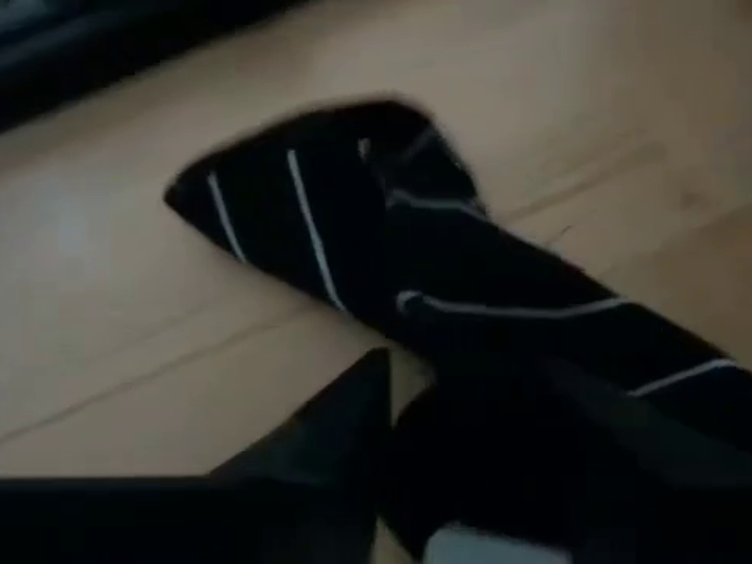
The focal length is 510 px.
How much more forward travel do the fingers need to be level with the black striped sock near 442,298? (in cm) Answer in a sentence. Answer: The black striped sock near 442,298 lies ahead of the gripper tips, along the gripper axis, by 1.3 centimeters.
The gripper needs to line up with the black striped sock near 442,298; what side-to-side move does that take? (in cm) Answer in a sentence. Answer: The left/right gap between the gripper fingers and the black striped sock near 442,298 measures 0.4 centimeters to the left.
